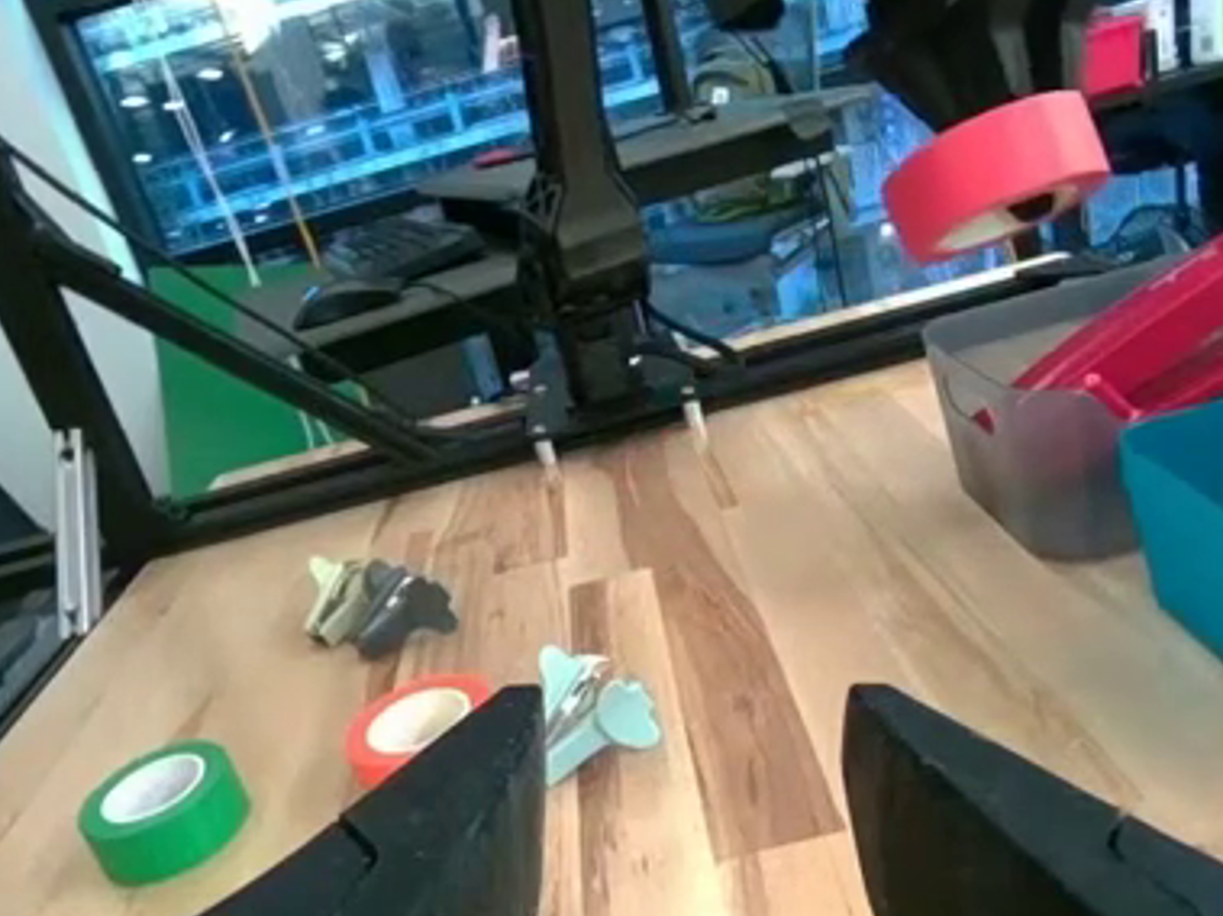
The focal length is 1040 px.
To slide the red stapler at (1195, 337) toward the red tape roll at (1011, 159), which way do I push it, right or left, from the camera's view?

left

From the camera's viewpoint, would 'go left of the red tape roll' be a good hint for finding the red stapler?

no

To get the red tape roll sharp after focusing on the red stapler, would the focus have to move closer in?

yes

Scanning the photo from top to bottom, which of the red tape roll or the red stapler would you reach first?

the red tape roll

